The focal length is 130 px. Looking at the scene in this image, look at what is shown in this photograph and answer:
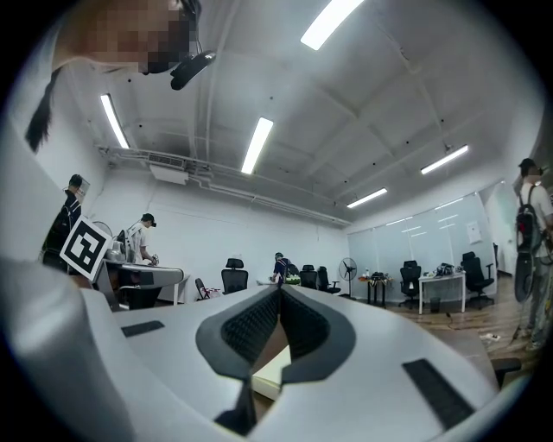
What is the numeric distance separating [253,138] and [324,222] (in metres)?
3.830

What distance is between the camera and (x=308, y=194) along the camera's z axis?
437.0 cm

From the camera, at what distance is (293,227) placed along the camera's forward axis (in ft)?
13.219

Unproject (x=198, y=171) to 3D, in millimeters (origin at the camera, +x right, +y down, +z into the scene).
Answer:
(-1893, -1174, 2660)

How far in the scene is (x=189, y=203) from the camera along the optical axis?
293.7 centimetres

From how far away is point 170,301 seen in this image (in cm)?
210.2

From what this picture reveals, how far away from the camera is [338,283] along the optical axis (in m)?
4.072

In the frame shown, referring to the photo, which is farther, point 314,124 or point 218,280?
point 218,280

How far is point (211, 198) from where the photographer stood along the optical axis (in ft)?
10.535

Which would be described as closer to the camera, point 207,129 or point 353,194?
point 207,129

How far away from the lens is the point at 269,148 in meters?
2.902

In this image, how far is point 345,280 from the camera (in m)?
4.186

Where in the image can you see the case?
[271,371]

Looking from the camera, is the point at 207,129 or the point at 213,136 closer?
the point at 207,129

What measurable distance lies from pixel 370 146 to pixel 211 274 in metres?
4.827

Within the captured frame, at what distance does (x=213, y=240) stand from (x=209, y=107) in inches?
108.58

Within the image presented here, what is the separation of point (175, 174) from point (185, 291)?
2655 millimetres

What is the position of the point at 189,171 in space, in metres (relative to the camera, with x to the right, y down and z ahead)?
(-2.109, -1.181, 2.612)
